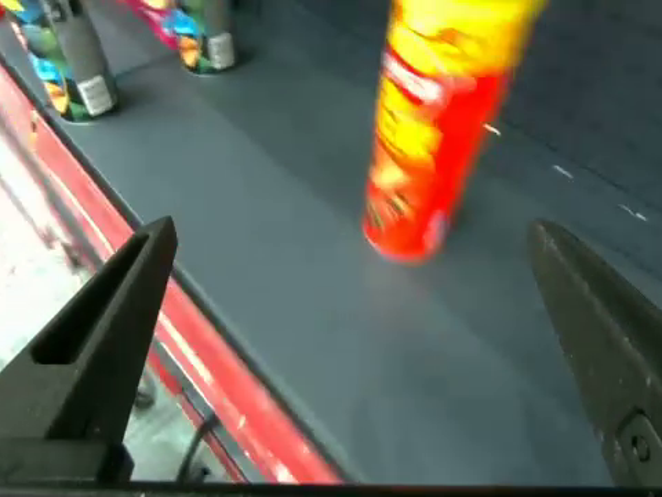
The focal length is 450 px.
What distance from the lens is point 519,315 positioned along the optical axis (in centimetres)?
35.1

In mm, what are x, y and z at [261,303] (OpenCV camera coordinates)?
(-52, 42, 343)

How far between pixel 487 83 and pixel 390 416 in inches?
8.22

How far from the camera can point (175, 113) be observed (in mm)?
473

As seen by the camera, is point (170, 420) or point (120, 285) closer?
point (120, 285)

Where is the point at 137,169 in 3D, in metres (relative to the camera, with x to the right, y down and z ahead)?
(-0.182, -0.074, 0.421)

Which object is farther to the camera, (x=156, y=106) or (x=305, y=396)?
(x=156, y=106)

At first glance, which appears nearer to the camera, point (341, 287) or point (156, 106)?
point (341, 287)

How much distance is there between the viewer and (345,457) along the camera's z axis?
0.926 ft

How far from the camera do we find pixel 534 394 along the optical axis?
0.316 meters

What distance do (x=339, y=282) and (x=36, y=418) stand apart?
0.977 ft

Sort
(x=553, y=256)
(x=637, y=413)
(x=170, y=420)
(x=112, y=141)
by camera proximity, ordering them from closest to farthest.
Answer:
(x=637, y=413)
(x=553, y=256)
(x=112, y=141)
(x=170, y=420)

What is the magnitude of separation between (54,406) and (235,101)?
1.528 ft

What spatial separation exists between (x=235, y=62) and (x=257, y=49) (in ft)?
0.157

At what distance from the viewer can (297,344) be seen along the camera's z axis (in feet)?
1.065

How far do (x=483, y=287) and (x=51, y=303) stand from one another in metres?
1.287

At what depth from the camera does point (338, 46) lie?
52.7 cm

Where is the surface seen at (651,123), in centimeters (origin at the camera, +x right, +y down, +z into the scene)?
(22.7, -8.8, 32.9)

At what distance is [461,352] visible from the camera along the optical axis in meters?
0.330

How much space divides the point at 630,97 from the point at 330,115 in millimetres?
266

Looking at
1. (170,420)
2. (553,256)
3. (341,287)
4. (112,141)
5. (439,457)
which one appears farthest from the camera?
(170,420)

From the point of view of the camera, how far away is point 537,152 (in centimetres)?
40.3

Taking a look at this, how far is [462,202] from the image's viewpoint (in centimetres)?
41.6
